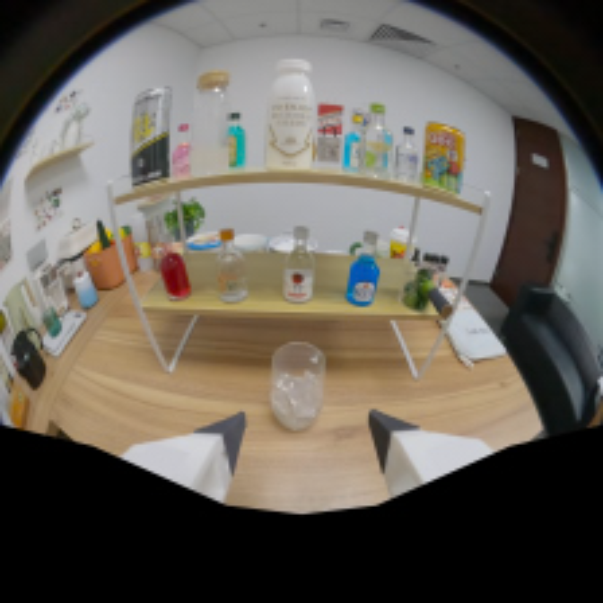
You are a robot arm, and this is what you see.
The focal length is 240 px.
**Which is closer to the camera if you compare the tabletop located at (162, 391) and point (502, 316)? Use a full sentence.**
Of point (502, 316) and the tabletop located at (162, 391), the one nearer the lens is the tabletop located at (162, 391).

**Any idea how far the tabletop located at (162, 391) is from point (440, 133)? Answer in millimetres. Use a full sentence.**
The real-world distance between the tabletop located at (162, 391) and point (440, 133) is approximately 572 millimetres.

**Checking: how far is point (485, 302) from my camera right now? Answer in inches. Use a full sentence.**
From the viewpoint of this photo, point (485, 302) is 80.5 inches away.

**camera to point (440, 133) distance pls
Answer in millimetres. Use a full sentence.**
The camera is separated from point (440, 133) by 178 millimetres.

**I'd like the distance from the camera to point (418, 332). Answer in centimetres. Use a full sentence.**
Along the camera's viewing axis, point (418, 332) is 51.3 centimetres out.

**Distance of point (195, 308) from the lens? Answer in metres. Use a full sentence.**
The distance from the camera to point (195, 308) is 0.298 metres.

